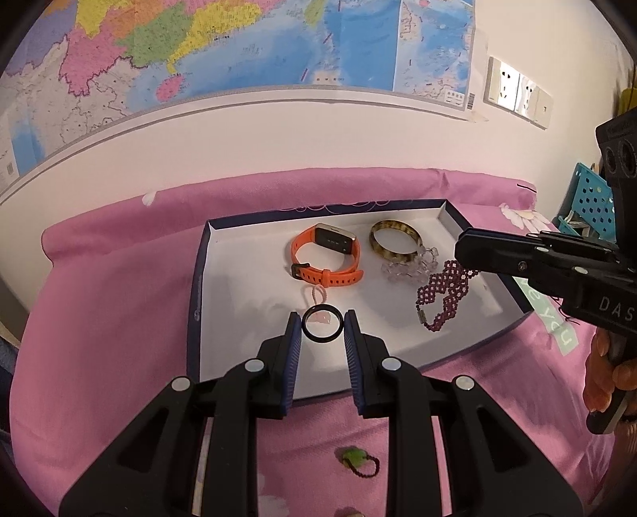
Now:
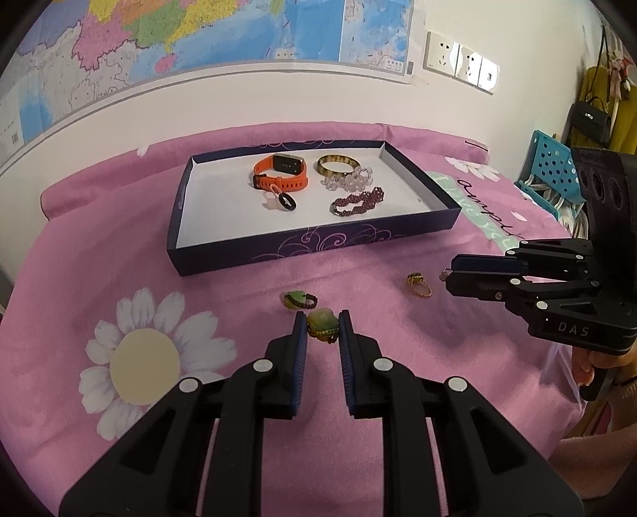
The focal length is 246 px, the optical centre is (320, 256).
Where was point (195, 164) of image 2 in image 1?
[214, 231]
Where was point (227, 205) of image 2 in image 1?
[258, 306]
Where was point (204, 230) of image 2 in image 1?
[232, 349]
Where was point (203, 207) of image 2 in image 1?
[227, 306]
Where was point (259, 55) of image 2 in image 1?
[293, 79]
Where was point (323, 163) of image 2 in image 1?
[377, 234]
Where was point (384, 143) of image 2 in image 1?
[445, 202]
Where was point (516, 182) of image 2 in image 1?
[556, 218]
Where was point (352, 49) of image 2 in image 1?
[409, 76]
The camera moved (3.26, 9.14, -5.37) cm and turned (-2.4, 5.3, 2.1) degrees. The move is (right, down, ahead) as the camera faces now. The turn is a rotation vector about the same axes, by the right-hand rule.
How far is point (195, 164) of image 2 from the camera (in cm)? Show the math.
In image 1: (214, 231)
Lens distortion: too large to triangulate
Depth ≈ 28.2 cm
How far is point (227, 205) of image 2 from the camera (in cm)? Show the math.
In image 1: (258, 306)
Lens distortion: too large to triangulate
Depth ≈ 24.9 cm
